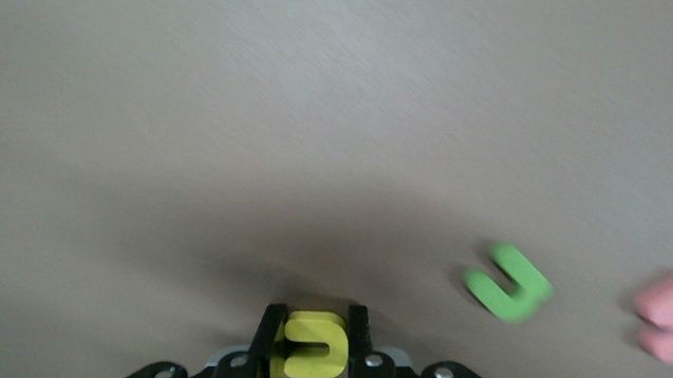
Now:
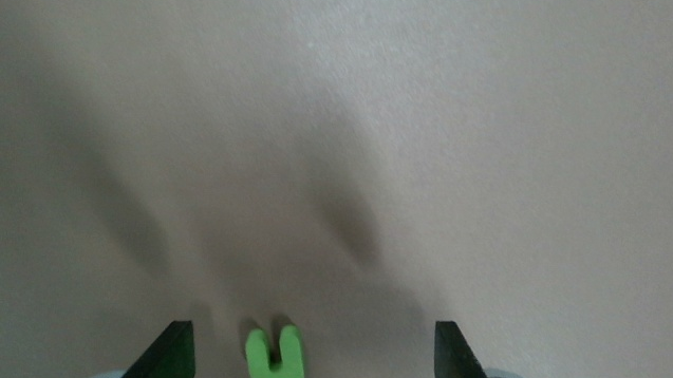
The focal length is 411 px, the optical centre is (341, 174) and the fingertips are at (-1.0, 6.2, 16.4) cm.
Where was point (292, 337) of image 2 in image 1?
[512, 255]
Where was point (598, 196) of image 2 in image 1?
out of view
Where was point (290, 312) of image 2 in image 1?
[487, 232]
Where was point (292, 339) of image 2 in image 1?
[514, 257]
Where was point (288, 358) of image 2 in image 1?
[524, 275]
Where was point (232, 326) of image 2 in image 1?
[442, 282]
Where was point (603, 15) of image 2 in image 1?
out of view
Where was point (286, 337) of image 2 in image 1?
[507, 259]
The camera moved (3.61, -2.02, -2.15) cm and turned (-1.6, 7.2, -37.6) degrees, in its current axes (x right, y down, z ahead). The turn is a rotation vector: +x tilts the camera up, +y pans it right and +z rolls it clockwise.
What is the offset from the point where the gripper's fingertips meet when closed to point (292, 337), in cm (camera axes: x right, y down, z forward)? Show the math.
Same point in image 1: (512, 255)
Lens distortion: small
Without the rotation = (512, 255) rotated by (1.6, -7.2, 37.6) degrees = (380, 309)
Parallax in x = 380 − 292 = 88 px
Pixels from centre = 380 − 341 = 39 px
Depth = (focal length × move right − pixels from centre × move ahead) / parallax = (411 × 3.61 − 39 × (-2.15)) / 88 = (1483.71 − (-83.85)) / 88 = 1567.56 / 88 = 17.8 cm
Right of the camera = (x − centre x) × depth / focal length = (292 − 341) × 17.8 / 411 = -2.1 cm
Down from the camera = (y − centre y) × depth / focal length = (337 − 174) × 17.8 / 411 = 7.1 cm
From the fingertips = (right, down, depth) − fingertips = (-2.1, 7.1, 17.8) − (-1.0, 6.2, 16.4) = (-1.1, 0.9, 1.4) cm
Would closing now pinch that exact spot? maybe
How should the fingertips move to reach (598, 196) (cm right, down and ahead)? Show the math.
Same point in image 1: out of view, so can't triangulate
Depth ≈ 18.0 cm
Right of the camera = (x − centre x) × depth / focal length = (598 − 341) × 18.0 / 411 = 11.3 cm
Down from the camera = (y − centre y) × depth / focal length = (196 − 174) × 18.0 / 411 = 1.0 cm
From the fingertips = (right, down, depth) − fingertips = (11.3, 1.0, 18.0) − (-1.0, 6.2, 16.4) = (12.3, -5.2, 1.6) cm
Would closing now pinch that exact spot? no
